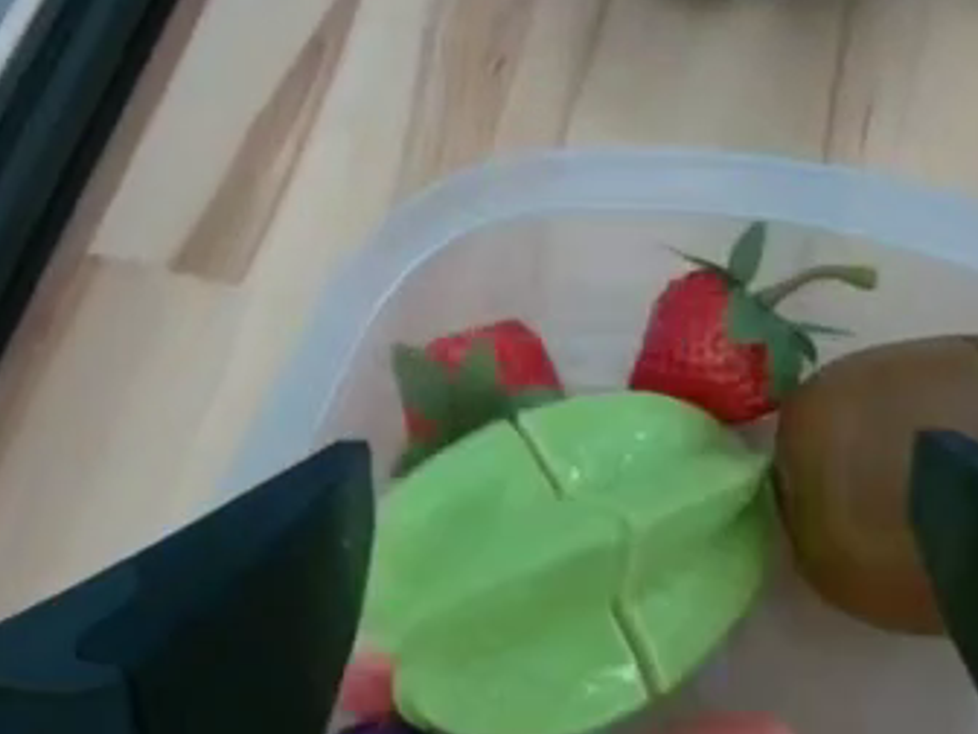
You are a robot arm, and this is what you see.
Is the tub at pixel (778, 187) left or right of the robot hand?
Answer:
right
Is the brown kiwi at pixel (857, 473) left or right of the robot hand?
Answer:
right
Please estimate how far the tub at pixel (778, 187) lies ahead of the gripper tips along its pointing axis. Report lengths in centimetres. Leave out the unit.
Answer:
7.7
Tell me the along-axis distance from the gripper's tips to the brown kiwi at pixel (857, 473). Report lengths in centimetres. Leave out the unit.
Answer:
3.5
